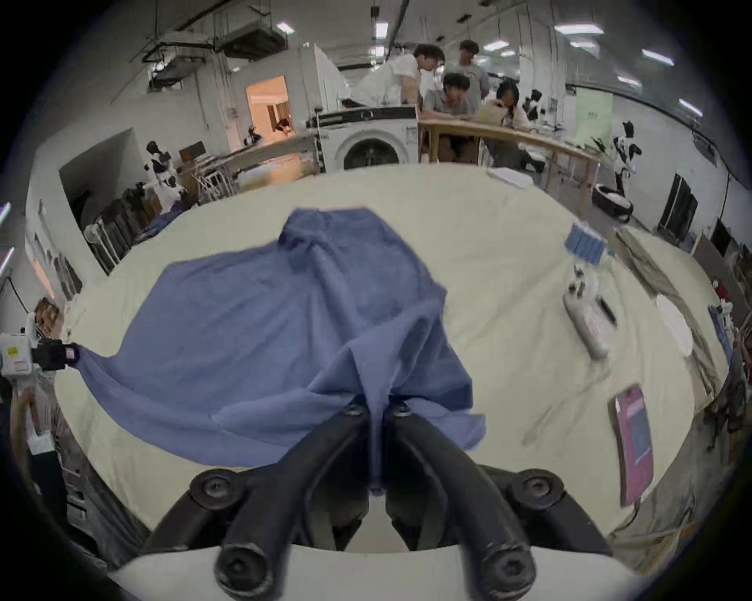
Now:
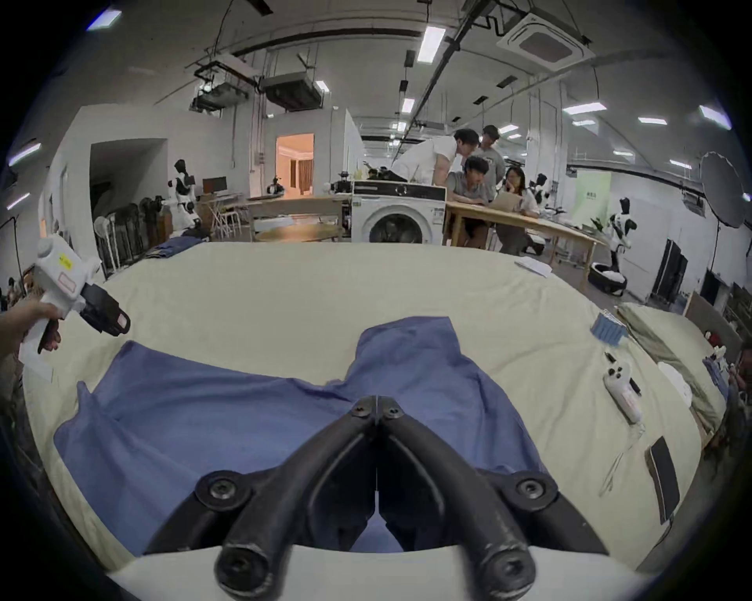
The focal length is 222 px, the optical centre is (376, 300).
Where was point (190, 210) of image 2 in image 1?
[173, 184]
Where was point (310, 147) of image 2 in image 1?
[283, 89]
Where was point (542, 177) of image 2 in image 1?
[536, 93]
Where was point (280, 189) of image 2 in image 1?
[257, 138]
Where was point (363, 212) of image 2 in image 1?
[333, 143]
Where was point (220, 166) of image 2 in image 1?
[194, 133]
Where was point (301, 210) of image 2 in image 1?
[278, 153]
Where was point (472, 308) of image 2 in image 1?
[416, 218]
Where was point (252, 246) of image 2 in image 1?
[229, 201]
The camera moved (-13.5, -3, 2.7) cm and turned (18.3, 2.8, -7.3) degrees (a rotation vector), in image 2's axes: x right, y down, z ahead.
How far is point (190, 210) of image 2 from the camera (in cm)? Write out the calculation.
In image 1: (173, 184)
Lens distortion: too large to triangulate
Depth by eye ≈ 255.8 cm
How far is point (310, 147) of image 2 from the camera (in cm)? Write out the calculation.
In image 1: (283, 89)
Lens distortion: too large to triangulate
Depth by eye ≈ 499.5 cm
